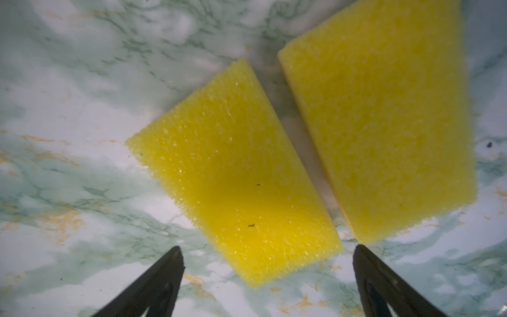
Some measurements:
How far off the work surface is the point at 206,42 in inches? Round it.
0 inches
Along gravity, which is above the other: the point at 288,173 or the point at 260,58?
the point at 288,173
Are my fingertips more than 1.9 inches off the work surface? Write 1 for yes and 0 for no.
0
